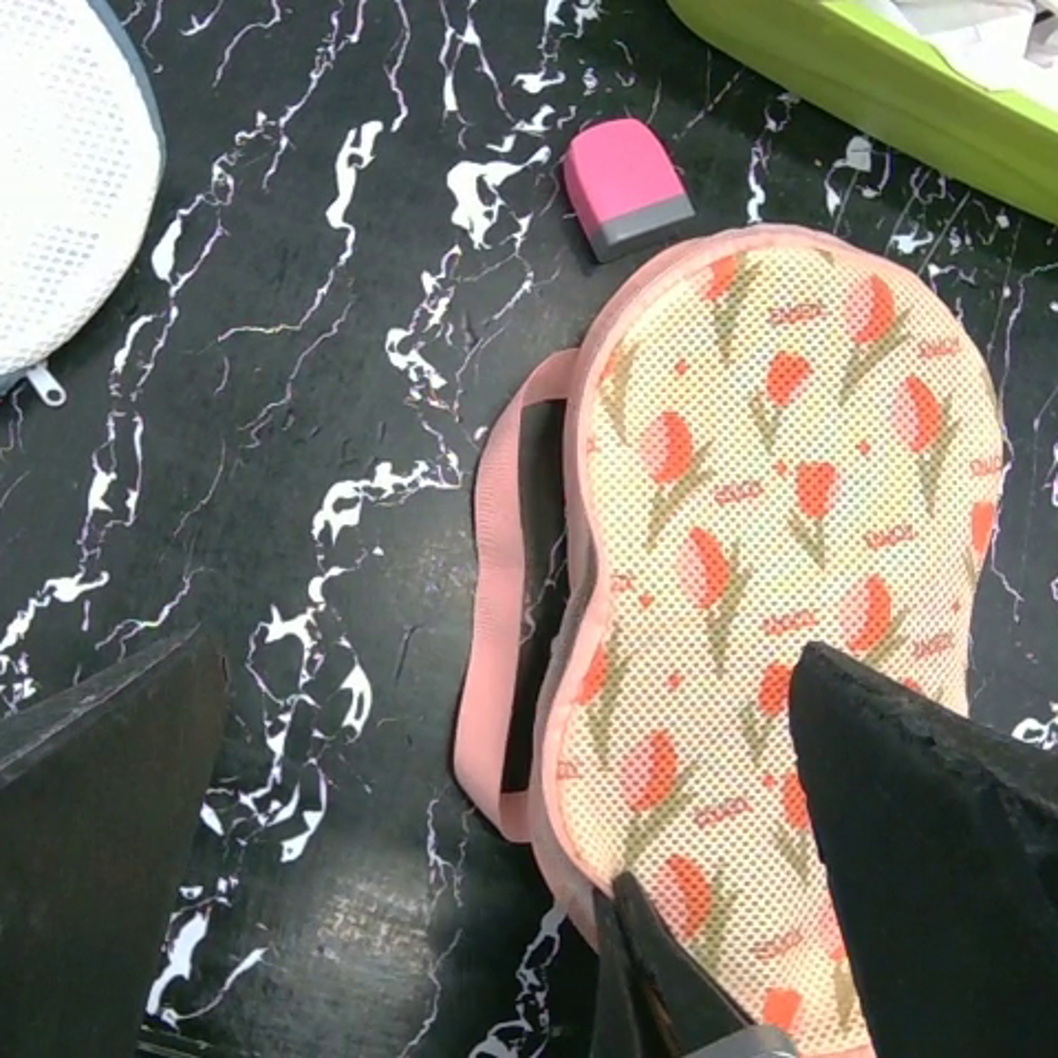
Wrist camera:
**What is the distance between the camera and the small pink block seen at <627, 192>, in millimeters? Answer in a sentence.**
From the lens, the small pink block seen at <627, 192> is about 399 mm away.

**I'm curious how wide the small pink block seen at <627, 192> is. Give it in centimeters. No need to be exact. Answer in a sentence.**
A grasp on the small pink block seen at <627, 192> requires a jaw opening of about 5 cm.

